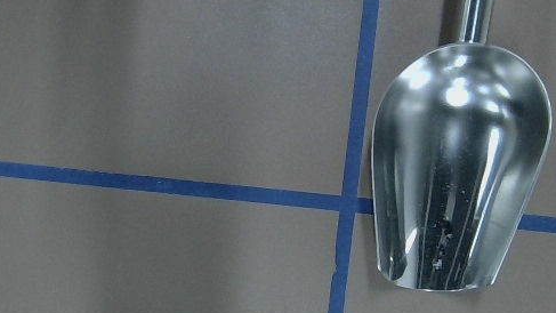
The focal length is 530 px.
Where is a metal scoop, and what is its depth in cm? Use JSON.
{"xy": [465, 119], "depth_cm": 28.8}
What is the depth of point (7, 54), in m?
0.346
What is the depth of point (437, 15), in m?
0.329
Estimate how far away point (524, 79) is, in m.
0.281
